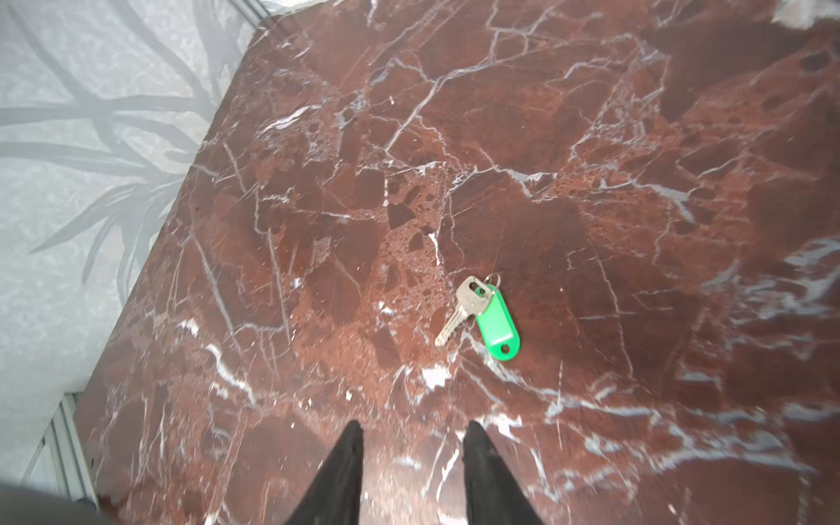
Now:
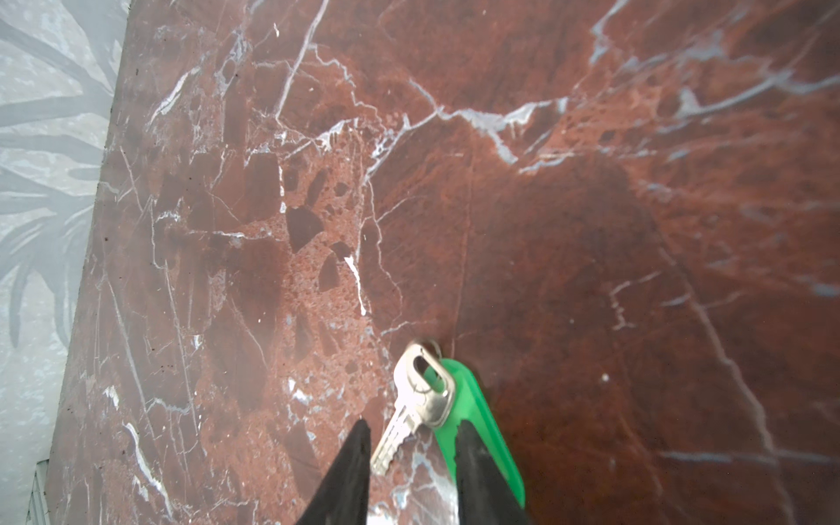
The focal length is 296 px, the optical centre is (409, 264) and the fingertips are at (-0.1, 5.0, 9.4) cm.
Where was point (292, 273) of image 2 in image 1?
[388, 241]
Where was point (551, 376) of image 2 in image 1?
[538, 290]
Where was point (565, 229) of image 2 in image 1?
[550, 228]
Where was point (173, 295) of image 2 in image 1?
[275, 252]
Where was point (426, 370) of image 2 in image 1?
[475, 289]
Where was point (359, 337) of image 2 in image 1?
[434, 276]
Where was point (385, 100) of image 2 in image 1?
[464, 155]
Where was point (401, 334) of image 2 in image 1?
[461, 274]
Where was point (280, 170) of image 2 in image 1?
[385, 181]
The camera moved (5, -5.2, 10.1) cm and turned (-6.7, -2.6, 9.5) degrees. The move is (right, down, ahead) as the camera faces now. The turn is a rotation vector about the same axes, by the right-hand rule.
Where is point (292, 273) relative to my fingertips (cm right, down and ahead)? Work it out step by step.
Match in image 1: (388, 241)
Lens distortion: small
Without the rotation = (388, 241) rotated by (6.7, 2.6, -9.5) degrees = (395, 209)
Parallax in x = 395 - 292 = 103 px
Pixels from centre = 395 - 409 = -14 px
Depth = (focal length * move right - pixels from centre * move ahead) / parallax = (296 * 5 - (-14) * 10.1) / 103 = (1480 - (-141.4)) / 103 = 1621.4 / 103 = 15.7 cm
Right of the camera = (x - centre x) * depth / focal length = (292 - 409) * 15.7 / 296 = -6.2 cm
Down from the camera = (y - centre y) * depth / focal length = (273 - 264) * 15.7 / 296 = 0.5 cm
Offset = (right, down, depth) - fingertips = (-6.2, 0.5, 15.7) - (-0.1, 5.0, 9.4) = (-6.1, -4.5, 6.3) cm
Would the fingertips close on that exact spot? no
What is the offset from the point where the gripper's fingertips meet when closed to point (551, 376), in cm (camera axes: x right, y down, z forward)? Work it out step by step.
Match in image 1: (538, 290)
Lens distortion: small
Without the rotation = (538, 290) rotated by (6.7, 2.6, -9.5) degrees = (554, 232)
Parallax in y = 232 - 376 = -144 px
Pixels from centre = 232 - 264 = -32 px
Depth = (focal length * move down - pixels from centre * move ahead) / parallax = (296 * (-5.2) - (-32) * 10.1) / (-144) = (-1539.2 - (-323.2)) / (-144) = -1216 / (-144) = 8.4 cm
Right of the camera: about 4.1 cm
Down from the camera: about 3.0 cm
Offset = (right, down, depth) - fingertips = (4.1, 3.0, 8.4) - (-0.1, 5.0, 9.4) = (4.2, -2.0, -1.0) cm
Would the fingertips close on that exact spot? no
